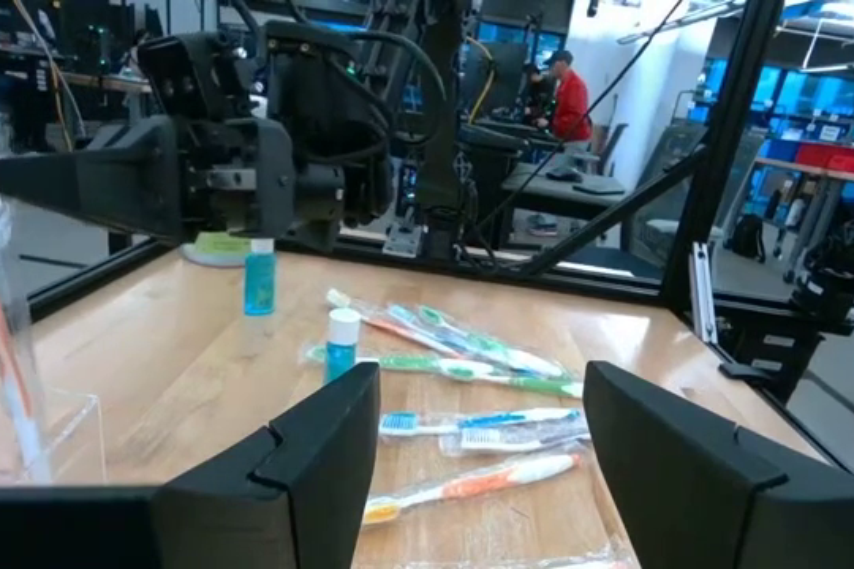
<question>To push the toothbrush at pixel (540, 468) toward the small bottle at pixel (345, 321), which side of the toothbrush at pixel (540, 468) does my hand go on, right or left, from the camera's view?</question>
<answer>Right</answer>
<question>Measured horizontally, which is nearer the left border of the photo: the toothbrush at pixel (540, 468) or the small bottle at pixel (345, 321)?</question>
<answer>The small bottle</answer>
